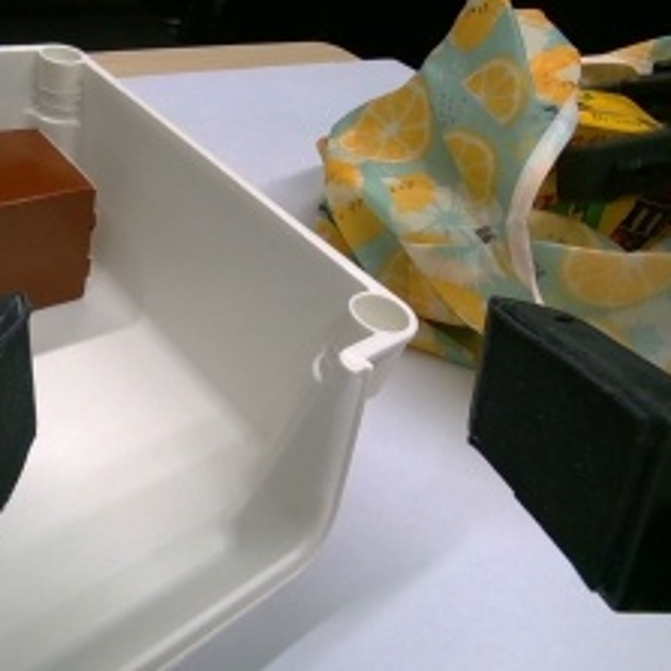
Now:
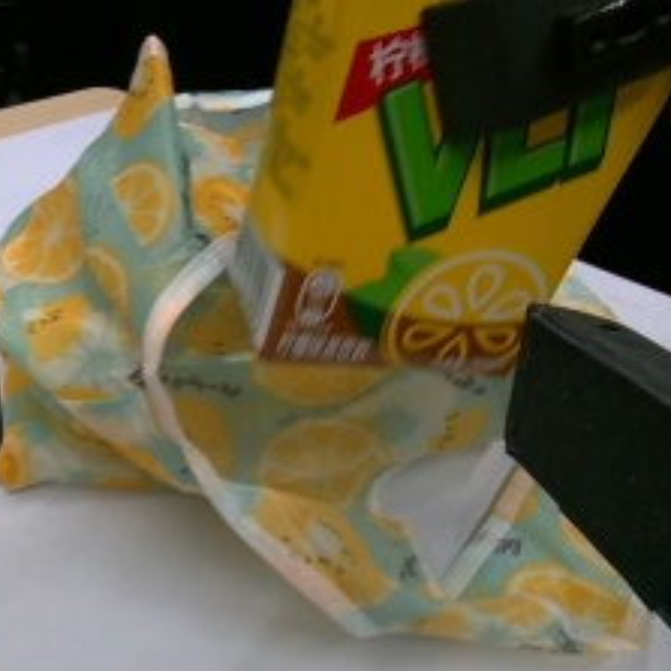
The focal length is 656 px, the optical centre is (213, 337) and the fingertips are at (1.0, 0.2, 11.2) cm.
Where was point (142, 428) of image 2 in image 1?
[480, 271]
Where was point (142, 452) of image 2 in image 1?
[471, 293]
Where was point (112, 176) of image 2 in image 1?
[463, 76]
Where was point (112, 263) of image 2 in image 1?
[475, 141]
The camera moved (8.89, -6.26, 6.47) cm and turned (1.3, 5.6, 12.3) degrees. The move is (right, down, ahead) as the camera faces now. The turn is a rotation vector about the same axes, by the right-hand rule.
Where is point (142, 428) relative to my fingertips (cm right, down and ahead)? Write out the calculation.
In image 1: (480, 271)
Lens distortion: small
With the camera's turn undone = (480, 271) rotated by (-1.3, -5.6, -12.3) degrees = (390, 241)
Parallax in x = 390 - 142 = 248 px
Pixels from centre = 390 - 213 = 177 px
Depth = (focal length * move right - pixels from centre * move ahead) / parallax = (656 * 8.89 - 177 * 6.47) / 248 = (5831.84 - 1145.19) / 248 = 4686.65 / 248 = 18.9 cm
Right of the camera = (x - centre x) * depth / focal length = (142 - 213) * 18.9 / 656 = -2.0 cm
Down from the camera = (y - centre y) * depth / focal length = (428 - 337) * 18.9 / 656 = 2.6 cm
Offset = (right, down, depth) - fingertips = (-2.0, 2.6, 18.9) - (1.0, 0.2, 11.2) = (-3.0, 2.4, 7.7) cm
Would the fingertips close on that exact spot? no
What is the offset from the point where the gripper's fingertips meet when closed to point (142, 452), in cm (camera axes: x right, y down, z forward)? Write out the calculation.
In image 1: (471, 293)
Lens distortion: small
With the camera's turn undone = (471, 293) rotated by (-1.3, -5.6, -12.3) degrees = (386, 264)
Parallax in x = 386 - 142 = 244 px
Pixels from centre = 386 - 213 = 173 px
Depth = (focal length * move right - pixels from centre * move ahead) / parallax = (656 * 8.89 - 173 * 6.47) / 244 = (5831.84 - 1119.31) / 244 = 4712.53 / 244 = 19.3 cm
Right of the camera = (x - centre x) * depth / focal length = (142 - 213) * 19.3 / 656 = -2.1 cm
Down from the camera = (y - centre y) * depth / focal length = (452 - 337) * 19.3 / 656 = 3.4 cm
Offset = (right, down, depth) - fingertips = (-2.1, 3.4, 19.3) - (1.0, 0.2, 11.2) = (-3.1, 3.2, 8.1) cm
Would the fingertips close on that exact spot? no
